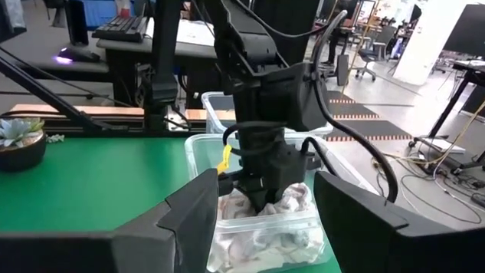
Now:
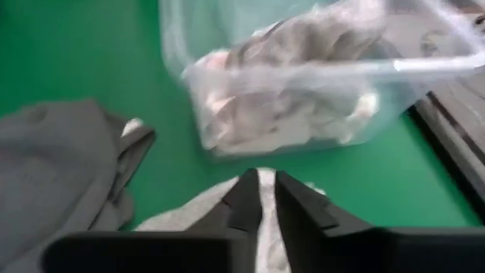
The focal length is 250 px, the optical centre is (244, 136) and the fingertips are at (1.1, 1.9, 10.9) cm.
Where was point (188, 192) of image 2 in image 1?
out of view
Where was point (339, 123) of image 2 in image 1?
[301, 250]
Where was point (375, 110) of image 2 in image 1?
[325, 240]
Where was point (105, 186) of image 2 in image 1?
out of view
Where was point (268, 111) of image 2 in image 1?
[251, 246]
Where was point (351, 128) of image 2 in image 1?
[312, 252]
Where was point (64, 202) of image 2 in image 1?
out of view
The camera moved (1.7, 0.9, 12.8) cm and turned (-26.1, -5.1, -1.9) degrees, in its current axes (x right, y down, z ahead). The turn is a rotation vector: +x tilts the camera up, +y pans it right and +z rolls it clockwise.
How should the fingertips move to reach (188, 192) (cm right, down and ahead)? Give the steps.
In image 1: out of view, so can't triangulate
Estimated depth ≈ 25.6 cm
Right of the camera = (x − centre x) × depth / focal length = (188 − 244) × 25.6 / 250 = -5.7 cm
Down from the camera = (y − centre y) × depth / focal length = (192 − 136) × 25.6 / 250 = 5.7 cm
Offset = (right, down, depth) − fingertips = (-5.7, 5.7, 25.6) − (1.1, 1.9, 10.9) = (-6.8, 3.8, 14.7) cm
Would the fingertips close on that exact spot? no
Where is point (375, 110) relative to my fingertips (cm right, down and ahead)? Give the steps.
In image 1: (325, 240)
Lens distortion: small
Without the rotation = (325, 240) rotated by (26.1, 5.1, 1.9) degrees = (342, 125)
Disparity in x = 342 − 375 = -33 px
Pixels from centre = 342 − 244 = 98 px
Depth = (focal length × move right − pixels from centre × move ahead) / disparity = (250 × 1.7 − 98 × 12.8) / (-33) = (425 − 1254.4) / (-33) = -829.4 / (-33) = 25.1 cm
Right of the camera = (x − centre x) × depth / focal length = (375 − 244) × 25.1 / 250 = 13.2 cm
Down from the camera = (y − centre y) × depth / focal length = (110 − 136) × 25.1 / 250 = -2.6 cm
Offset = (right, down, depth) − fingertips = (13.2, -2.6, 25.1) − (1.1, 1.9, 10.9) = (12.1, -4.5, 14.2) cm
Would the fingertips close on that exact spot? no
